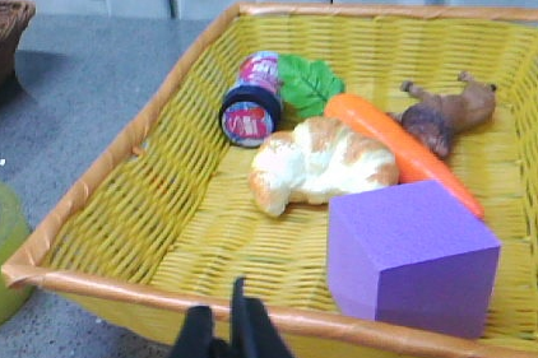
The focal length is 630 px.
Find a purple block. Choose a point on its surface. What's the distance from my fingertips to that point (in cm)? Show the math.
Where the fingertips would meet: pixel (231, 351), depth ≈ 11.7 cm
Purple block: pixel (413, 260), depth ≈ 28.1 cm
Ahead = object depth − fingertip depth = 28.1 − 11.7 = 16.4 cm
Right of the fingertips ≈ 8.6 cm
Down from the fingertips ≈ 0.5 cm
Total distance = √(ahead² + right² + down²) = √(16.4² + 8.6² + 0.5²) = 18.5 cm
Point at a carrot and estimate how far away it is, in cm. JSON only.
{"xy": [418, 164], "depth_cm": 41.5}
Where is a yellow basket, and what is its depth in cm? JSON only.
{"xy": [149, 238], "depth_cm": 38.5}
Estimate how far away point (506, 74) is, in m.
0.532
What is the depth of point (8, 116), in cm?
59.1
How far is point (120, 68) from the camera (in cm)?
67.2
